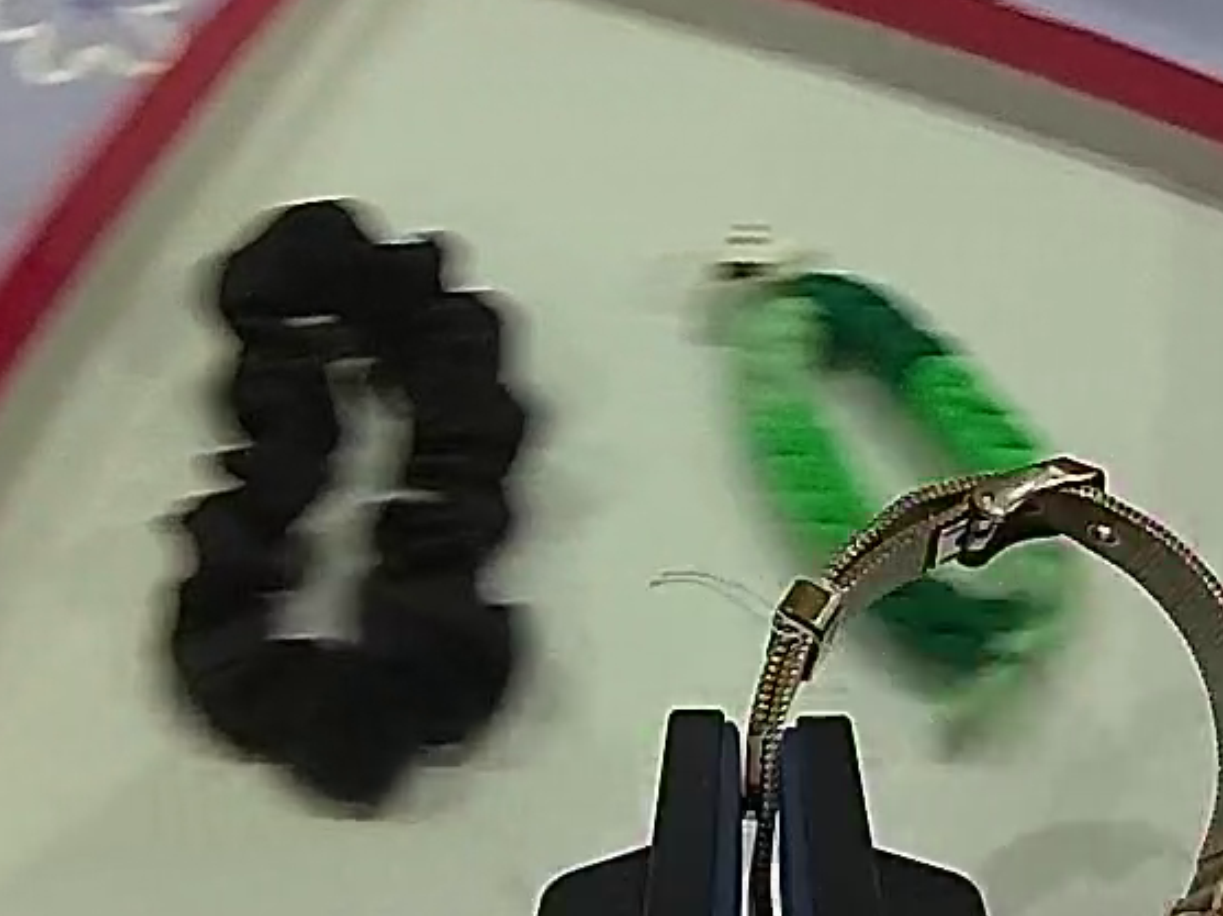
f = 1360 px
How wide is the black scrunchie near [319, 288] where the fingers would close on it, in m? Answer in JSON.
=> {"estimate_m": 0.042}
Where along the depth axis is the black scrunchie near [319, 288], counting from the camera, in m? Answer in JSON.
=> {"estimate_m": 0.197}
